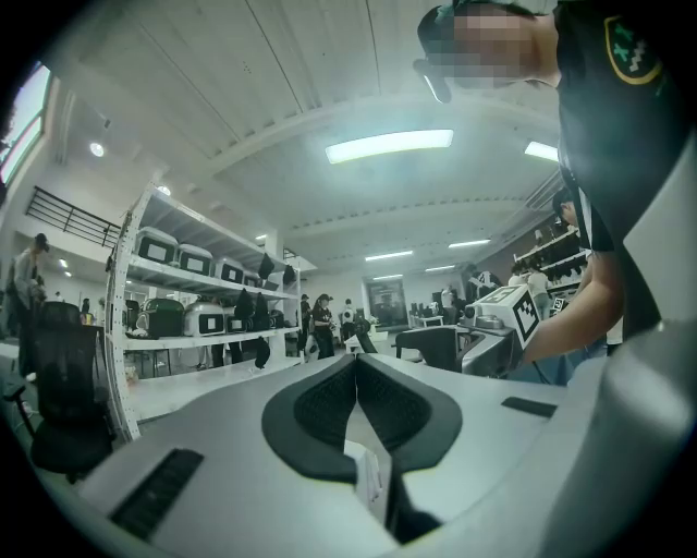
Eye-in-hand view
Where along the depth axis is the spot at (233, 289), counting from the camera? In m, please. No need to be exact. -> 1.21 metres
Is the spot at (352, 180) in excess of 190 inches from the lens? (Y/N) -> N
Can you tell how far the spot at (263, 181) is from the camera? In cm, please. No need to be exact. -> 185 centimetres
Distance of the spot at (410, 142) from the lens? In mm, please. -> 1203 millimetres
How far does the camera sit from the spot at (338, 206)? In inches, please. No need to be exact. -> 104 inches
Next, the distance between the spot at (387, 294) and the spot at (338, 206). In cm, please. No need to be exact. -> 374 centimetres
